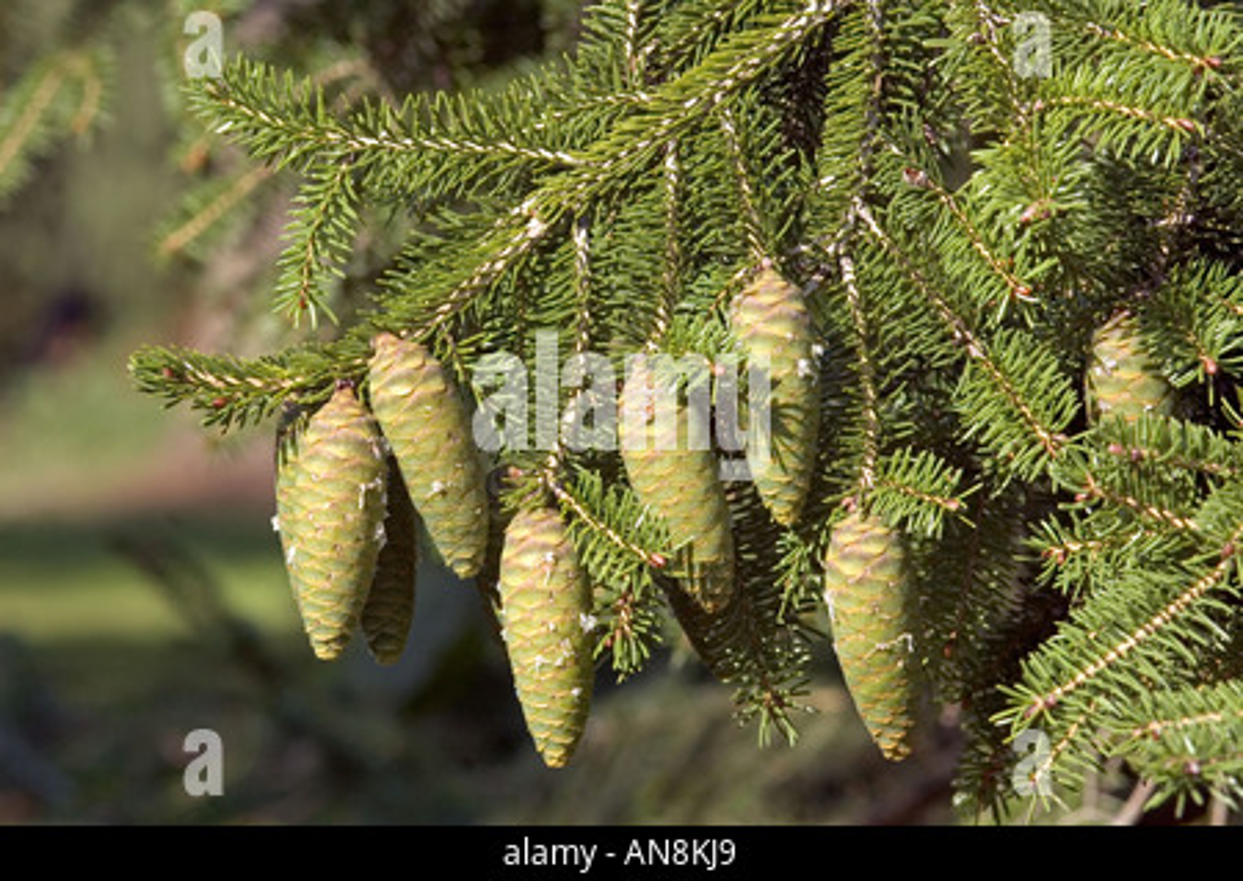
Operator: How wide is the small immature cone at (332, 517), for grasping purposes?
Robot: Approx. 3.0 centimeters
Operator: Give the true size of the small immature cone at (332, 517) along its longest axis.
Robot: Approx. 7.8 centimeters
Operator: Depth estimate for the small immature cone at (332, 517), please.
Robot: Approx. 63.6 centimeters
